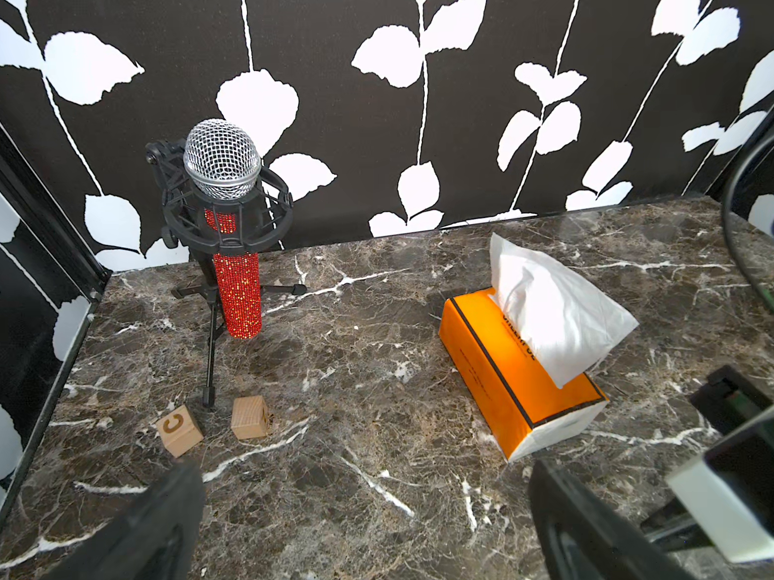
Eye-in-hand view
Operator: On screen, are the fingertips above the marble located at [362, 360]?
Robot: No.
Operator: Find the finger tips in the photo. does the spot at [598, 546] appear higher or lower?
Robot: The spot at [598, 546] is lower in the photo.
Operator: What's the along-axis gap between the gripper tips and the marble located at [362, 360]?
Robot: About 0.272 m, forward only.
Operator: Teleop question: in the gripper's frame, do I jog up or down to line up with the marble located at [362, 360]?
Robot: It's down.
